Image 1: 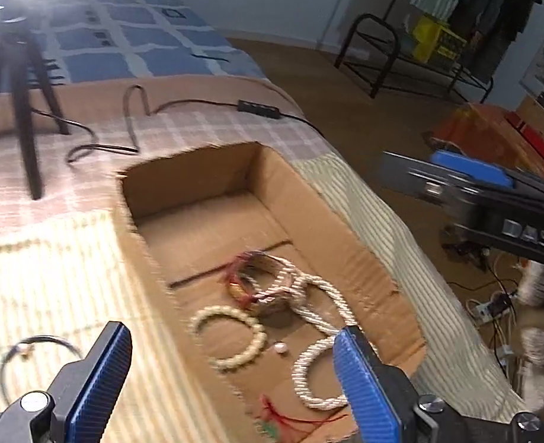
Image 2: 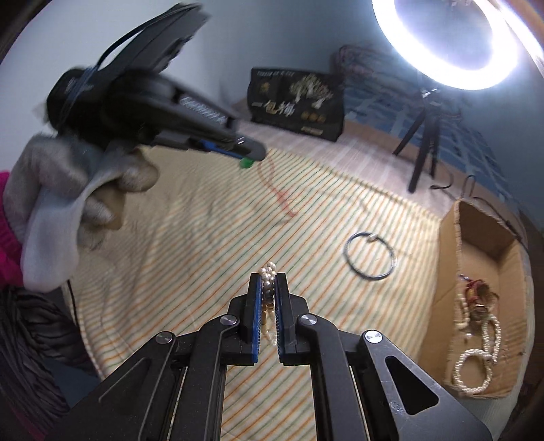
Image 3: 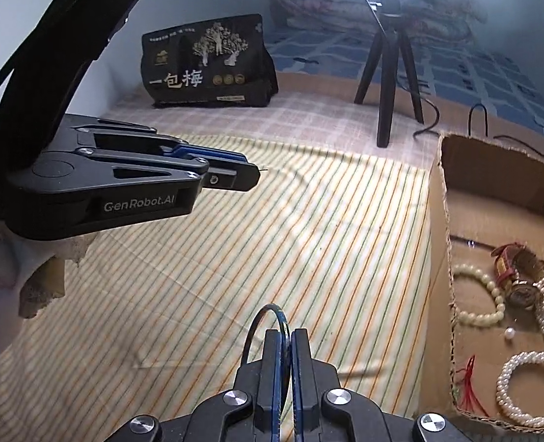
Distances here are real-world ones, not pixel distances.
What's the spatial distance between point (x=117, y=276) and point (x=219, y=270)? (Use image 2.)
15.6 cm
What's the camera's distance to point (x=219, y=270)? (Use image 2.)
24.0 cm
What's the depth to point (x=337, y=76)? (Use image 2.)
32.8 cm
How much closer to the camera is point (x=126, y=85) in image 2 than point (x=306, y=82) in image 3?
45.5 cm
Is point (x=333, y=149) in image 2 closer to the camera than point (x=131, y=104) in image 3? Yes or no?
yes
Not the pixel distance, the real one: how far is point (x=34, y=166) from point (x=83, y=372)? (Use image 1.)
30.8 cm
